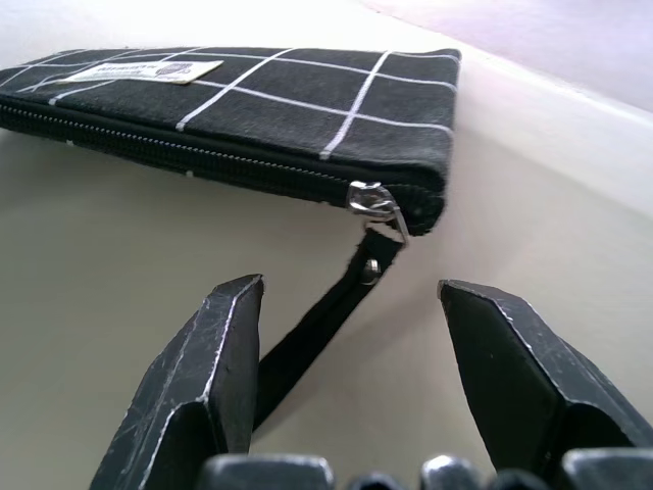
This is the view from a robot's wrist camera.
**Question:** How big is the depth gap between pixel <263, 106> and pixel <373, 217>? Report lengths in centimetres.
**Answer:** approximately 2.7 centimetres

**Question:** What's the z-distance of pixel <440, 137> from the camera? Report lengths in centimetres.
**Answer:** approximately 11.1 centimetres

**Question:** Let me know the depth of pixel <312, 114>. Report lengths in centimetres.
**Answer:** approximately 10.7 centimetres

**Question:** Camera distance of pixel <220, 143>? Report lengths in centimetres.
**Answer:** approximately 10.6 centimetres

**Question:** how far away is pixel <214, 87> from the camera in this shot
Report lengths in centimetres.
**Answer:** approximately 12.9 centimetres

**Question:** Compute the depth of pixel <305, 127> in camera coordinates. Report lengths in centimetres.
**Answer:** approximately 10.2 centimetres

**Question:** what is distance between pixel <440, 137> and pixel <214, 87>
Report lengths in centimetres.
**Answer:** approximately 7.3 centimetres

